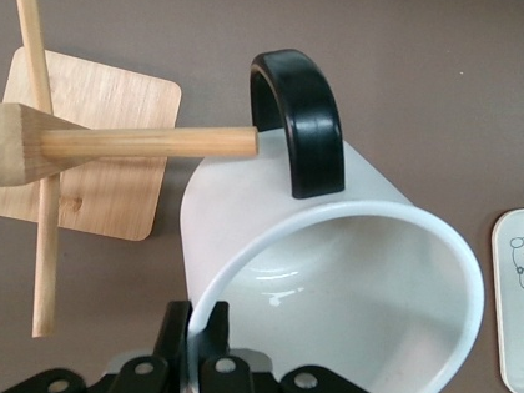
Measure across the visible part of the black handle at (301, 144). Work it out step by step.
Real size ≈ 4.8 cm
Endpoints: (281, 50), (313, 196)
Size in pixels = sqrt((313 - 281)^2 + (196 - 50)^2) = 149 px
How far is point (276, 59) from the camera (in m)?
0.151
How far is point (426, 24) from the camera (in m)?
0.539
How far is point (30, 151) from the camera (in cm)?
15.3
